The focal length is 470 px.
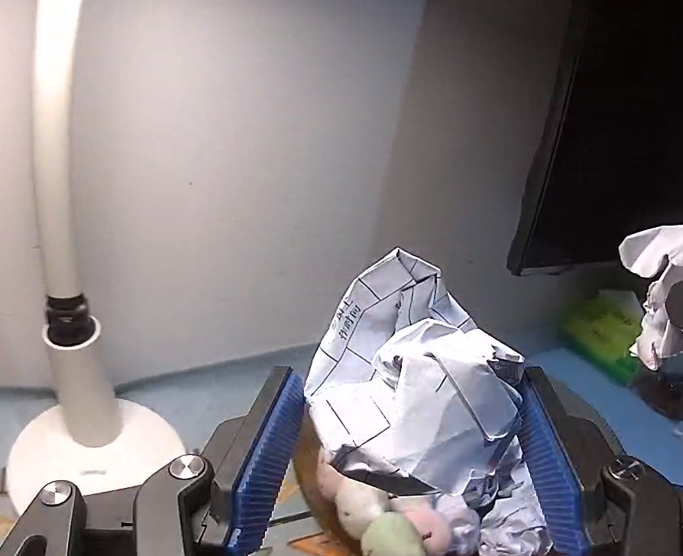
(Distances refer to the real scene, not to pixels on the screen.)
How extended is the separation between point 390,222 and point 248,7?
0.777ft

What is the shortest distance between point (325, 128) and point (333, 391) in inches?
11.53

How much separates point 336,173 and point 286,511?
11.04 inches

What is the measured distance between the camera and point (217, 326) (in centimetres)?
42.4

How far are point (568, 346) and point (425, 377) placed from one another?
57.7 centimetres

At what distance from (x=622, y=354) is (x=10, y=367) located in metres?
0.69

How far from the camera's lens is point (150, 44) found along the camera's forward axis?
0.29m

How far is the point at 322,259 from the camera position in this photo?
0.43 m

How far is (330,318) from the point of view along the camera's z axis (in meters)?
0.47

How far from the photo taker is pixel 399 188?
0.43 metres

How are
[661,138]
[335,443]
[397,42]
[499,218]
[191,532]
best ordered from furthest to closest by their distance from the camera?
[499,218] → [661,138] → [397,42] → [335,443] → [191,532]

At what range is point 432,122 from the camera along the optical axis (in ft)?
1.34

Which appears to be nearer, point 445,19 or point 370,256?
point 445,19

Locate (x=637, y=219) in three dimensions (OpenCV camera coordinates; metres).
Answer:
(0.320, -0.061, 0.435)

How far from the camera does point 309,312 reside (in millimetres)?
458

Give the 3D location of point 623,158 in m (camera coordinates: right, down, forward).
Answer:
(0.265, -0.113, 0.378)

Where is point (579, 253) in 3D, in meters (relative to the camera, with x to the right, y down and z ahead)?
(0.232, -0.023, 0.418)

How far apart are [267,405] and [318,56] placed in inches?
12.19

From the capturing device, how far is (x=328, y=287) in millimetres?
453

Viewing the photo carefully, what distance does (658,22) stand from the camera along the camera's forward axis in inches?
12.46

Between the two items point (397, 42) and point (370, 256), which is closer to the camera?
point (397, 42)

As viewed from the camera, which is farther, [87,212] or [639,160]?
[639,160]

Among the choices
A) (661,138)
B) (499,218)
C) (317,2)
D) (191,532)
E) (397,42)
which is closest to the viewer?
(191,532)
